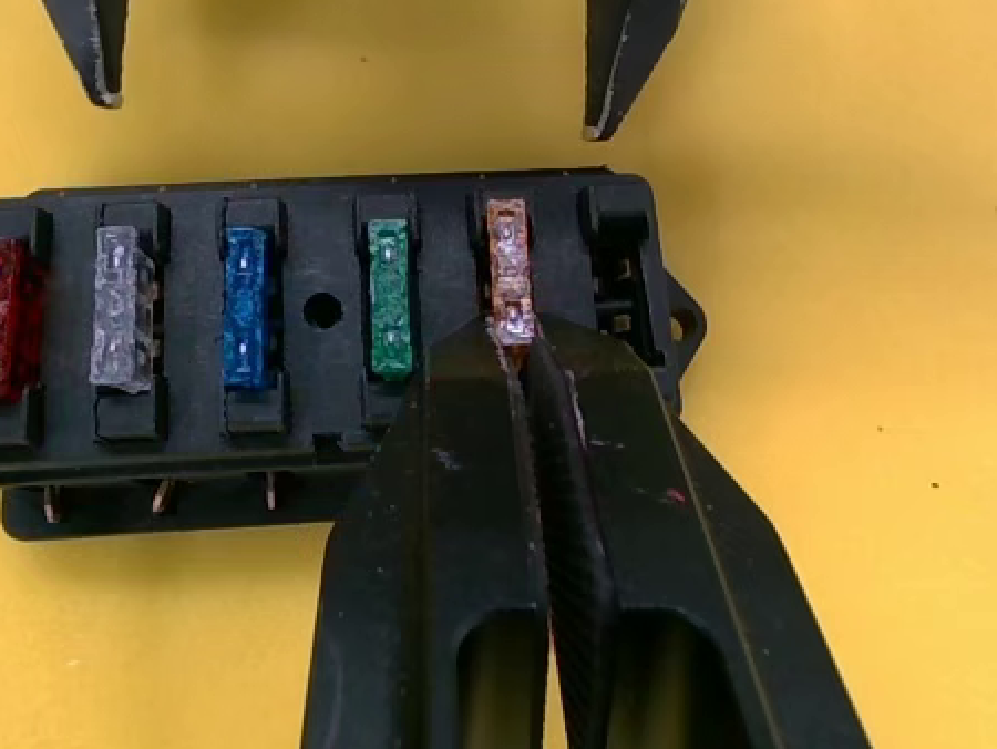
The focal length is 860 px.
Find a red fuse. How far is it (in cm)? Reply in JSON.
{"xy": [5, 286], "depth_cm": 10.4}
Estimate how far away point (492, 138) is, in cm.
14.6
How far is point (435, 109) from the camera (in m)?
0.147
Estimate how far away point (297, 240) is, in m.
0.113
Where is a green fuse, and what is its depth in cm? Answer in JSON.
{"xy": [388, 353], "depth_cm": 10.3}
